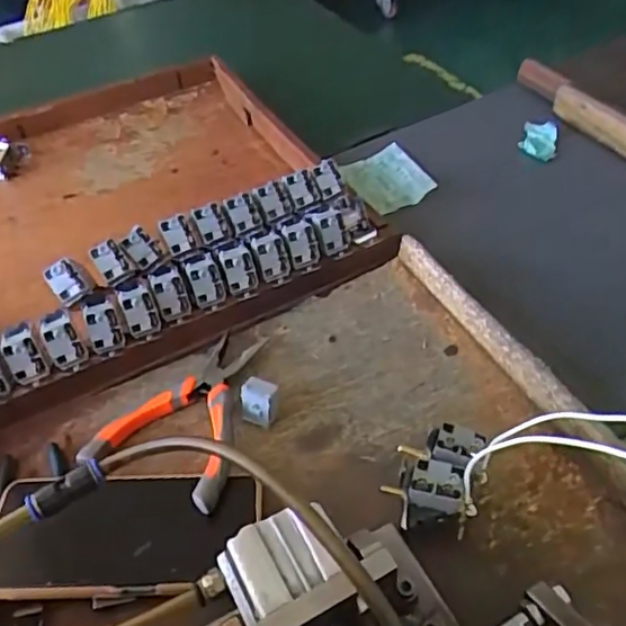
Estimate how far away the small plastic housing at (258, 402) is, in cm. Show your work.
Opposite edges: (259, 378), (259, 427)
Actual size across the line of sight ~ 3.4 cm
Apparent size = 427 - 378 = 49 px
Focal length ~ 650 px
Depth = focal length * actual size / apparent size = 650 * 3.4 / 49 = 45.1 cm
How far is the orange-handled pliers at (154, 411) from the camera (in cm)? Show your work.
Opposite edges: (266, 338), (197, 509)
Actual size across the line of sight ~ 13.1 cm
Apparent size = sqrt((266 - 197)**2 + (509 - 338)**2) = 184 px
Depth = focal length * actual size / apparent size = 650 * 13.1 / 184 = 46.3 cm
